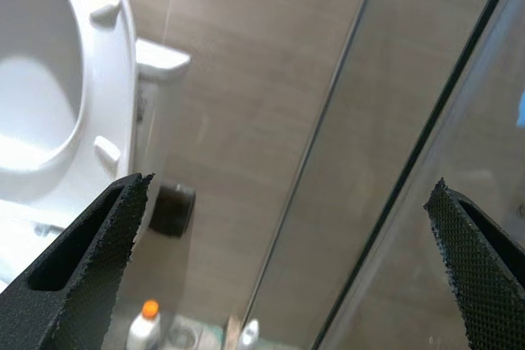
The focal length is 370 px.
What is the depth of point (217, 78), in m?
0.819
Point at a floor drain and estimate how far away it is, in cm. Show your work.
Location: (180, 336)
Opposite edges: (168, 332), (196, 342)
Apparent size = √((196 - 168)² + (342 - 332)²) = 30 px
Physical size ≈ 8.3 cm
Depth = focal length × physical size / apparent size = 370 × 8.3 / 30 = 102.4 cm
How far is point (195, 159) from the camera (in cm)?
89.1
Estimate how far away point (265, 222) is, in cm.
94.9
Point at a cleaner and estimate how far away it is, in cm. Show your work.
Location: (142, 342)
Opposite edges: (125, 343), (157, 346)
Apparent size = √((157 - 125)² + (346 - 343)²) = 32 px
Physical size ≈ 6.5 cm
Depth = focal length × physical size / apparent size = 370 × 6.5 / 32 = 75.2 cm
